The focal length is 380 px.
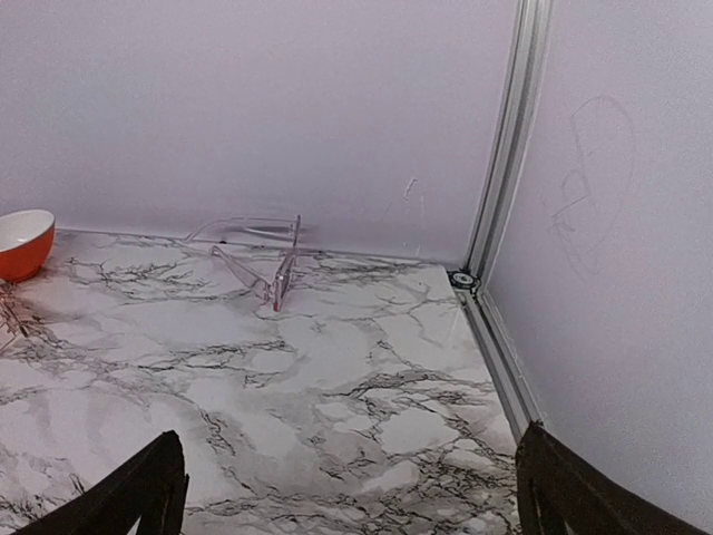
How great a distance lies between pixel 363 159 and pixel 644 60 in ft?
1.08

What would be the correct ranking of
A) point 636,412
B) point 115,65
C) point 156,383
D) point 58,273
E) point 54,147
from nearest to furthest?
point 636,412 → point 156,383 → point 58,273 → point 115,65 → point 54,147

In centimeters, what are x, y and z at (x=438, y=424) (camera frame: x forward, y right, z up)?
(25.7, 6.6, -11.5)

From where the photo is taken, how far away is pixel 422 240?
1.654ft

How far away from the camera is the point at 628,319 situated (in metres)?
0.23

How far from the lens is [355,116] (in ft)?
1.42

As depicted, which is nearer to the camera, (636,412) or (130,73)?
(636,412)

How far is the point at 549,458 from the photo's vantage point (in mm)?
76

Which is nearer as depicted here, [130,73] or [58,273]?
[58,273]

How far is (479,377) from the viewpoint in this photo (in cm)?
30.4

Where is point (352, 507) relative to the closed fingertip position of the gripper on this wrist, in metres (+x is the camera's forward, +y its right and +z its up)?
(0.101, 0.002, -0.090)

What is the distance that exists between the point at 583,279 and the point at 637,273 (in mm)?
69

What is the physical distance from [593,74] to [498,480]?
352 millimetres

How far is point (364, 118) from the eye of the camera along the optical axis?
1.423 feet

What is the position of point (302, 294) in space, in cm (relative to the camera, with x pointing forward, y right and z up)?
(38.8, -4.5, -3.0)

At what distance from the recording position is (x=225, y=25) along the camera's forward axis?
1.236ft

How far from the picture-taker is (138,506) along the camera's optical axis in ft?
0.22

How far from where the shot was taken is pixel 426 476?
21.7 centimetres

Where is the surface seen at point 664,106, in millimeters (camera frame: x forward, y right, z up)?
(194, 228, 114)

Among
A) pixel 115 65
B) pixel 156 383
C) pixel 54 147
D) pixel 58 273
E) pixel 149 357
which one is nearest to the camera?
pixel 156 383

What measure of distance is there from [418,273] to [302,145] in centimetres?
20.7

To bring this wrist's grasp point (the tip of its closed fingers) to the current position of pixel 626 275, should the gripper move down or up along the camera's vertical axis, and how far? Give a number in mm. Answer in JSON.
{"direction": "up", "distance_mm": 43}

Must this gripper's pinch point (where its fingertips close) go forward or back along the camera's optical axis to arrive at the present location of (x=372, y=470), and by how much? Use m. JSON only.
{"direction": "forward", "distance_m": 0.126}

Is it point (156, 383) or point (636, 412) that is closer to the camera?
point (636, 412)

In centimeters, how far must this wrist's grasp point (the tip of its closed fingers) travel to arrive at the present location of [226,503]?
14.5

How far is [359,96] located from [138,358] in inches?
14.16

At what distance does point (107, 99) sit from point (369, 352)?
0.45 metres
